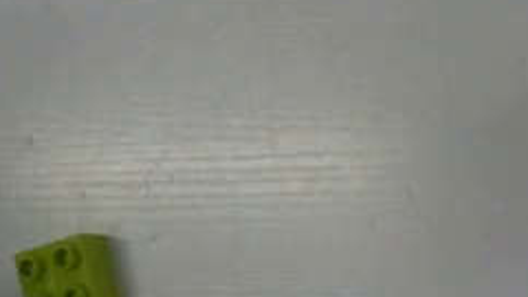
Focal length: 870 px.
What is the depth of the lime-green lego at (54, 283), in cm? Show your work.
Real span ≈ 3.5 cm
Opposite edges: (23, 291), (111, 270)
Span in pixels = √((111 − 23)² + (291 − 270)²) = 90 px
Depth = focal length × real span / span in pixels = 870 × 3.5 / 90 = 33.8 cm
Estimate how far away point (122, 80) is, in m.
0.348
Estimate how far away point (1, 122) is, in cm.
36.3
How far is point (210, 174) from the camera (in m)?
0.338
